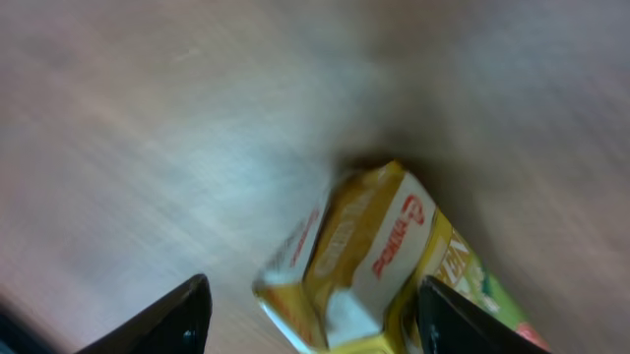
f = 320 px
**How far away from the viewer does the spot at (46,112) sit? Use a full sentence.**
Measured from the camera, the spot at (46,112) is 16.4cm away.

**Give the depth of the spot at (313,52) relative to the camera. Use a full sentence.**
In camera coordinates, the spot at (313,52) has a depth of 11.8cm.

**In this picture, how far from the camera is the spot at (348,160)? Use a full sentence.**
Seen from the camera, the spot at (348,160) lies at a depth of 13.0cm.

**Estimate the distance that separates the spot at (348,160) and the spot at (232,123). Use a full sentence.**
Going straight from the spot at (348,160) to the spot at (232,123) covers 5.2cm.

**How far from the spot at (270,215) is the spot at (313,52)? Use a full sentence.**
The spot at (313,52) and the spot at (270,215) are 7.5cm apart.

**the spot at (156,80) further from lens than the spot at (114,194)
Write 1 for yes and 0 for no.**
0

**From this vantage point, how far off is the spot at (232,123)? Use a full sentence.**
The depth at the spot at (232,123) is 13.8cm.

